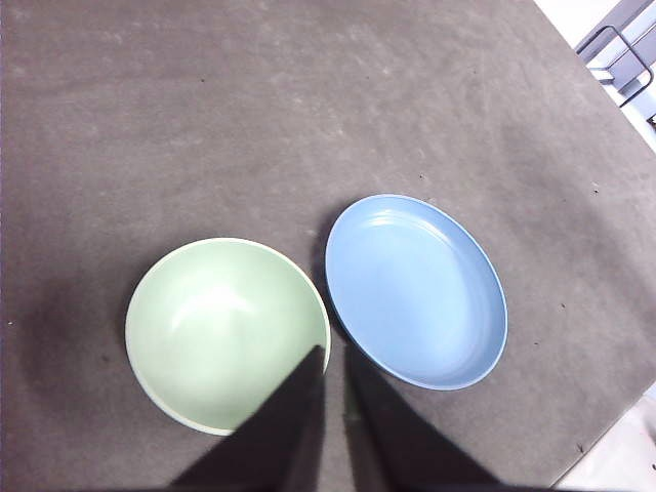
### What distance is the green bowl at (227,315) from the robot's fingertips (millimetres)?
267 mm, roughly.

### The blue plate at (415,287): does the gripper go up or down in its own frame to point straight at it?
It's down in the gripper's frame.

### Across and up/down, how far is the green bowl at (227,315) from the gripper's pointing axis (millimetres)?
Move 88 mm to the left and 112 mm down.

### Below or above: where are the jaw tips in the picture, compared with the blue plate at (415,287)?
The jaw tips appear below the blue plate at (415,287) in the picture.

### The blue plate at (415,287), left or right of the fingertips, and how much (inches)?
Approximately 3.1 in to the right.

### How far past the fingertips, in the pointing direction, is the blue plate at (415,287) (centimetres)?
31.5 cm from the fingertips.

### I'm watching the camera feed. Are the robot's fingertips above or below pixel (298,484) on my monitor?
In the 2D image, the robot's fingertips are above pixel (298,484).

